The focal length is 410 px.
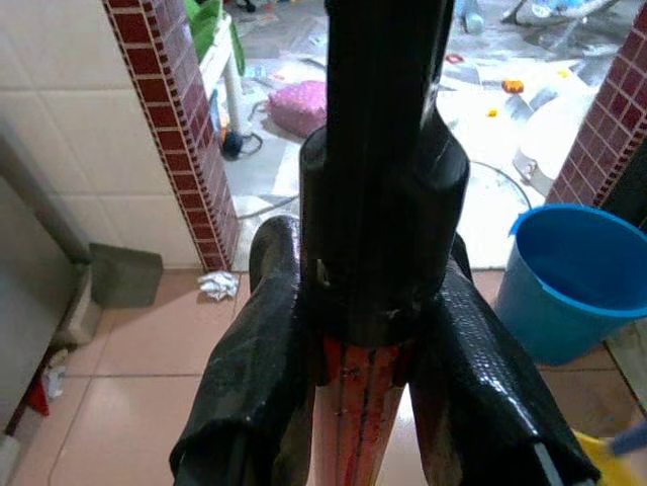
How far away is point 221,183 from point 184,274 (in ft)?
0.834

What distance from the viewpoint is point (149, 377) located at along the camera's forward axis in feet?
2.874

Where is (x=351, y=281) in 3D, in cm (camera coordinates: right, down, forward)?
(0.4, 0.6, 6.1)

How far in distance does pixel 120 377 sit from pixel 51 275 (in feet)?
0.837

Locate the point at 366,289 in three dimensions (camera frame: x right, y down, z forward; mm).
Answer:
(6, 7, 61)

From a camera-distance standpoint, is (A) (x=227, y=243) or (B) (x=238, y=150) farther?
(B) (x=238, y=150)

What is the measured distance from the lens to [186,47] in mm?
758

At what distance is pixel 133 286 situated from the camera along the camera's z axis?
100.4cm

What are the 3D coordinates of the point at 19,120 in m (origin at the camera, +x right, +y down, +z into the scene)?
(-0.558, -0.227, 0.755)

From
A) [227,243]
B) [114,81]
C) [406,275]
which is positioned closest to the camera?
[406,275]

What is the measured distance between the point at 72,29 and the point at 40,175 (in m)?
0.354

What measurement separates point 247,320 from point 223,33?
1.273 m

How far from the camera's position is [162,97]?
27.67 inches

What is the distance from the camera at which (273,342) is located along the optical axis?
6.0 cm

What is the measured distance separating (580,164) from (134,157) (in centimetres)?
98.6

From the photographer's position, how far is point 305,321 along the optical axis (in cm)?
6.8

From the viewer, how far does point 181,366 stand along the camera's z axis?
89.1 centimetres

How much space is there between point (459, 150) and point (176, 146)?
2.608ft

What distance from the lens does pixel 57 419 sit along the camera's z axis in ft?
2.714

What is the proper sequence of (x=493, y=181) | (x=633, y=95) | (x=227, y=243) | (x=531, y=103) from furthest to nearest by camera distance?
(x=531, y=103) → (x=493, y=181) → (x=227, y=243) → (x=633, y=95)

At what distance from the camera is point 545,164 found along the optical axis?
119.5 centimetres

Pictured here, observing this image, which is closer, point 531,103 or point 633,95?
point 633,95
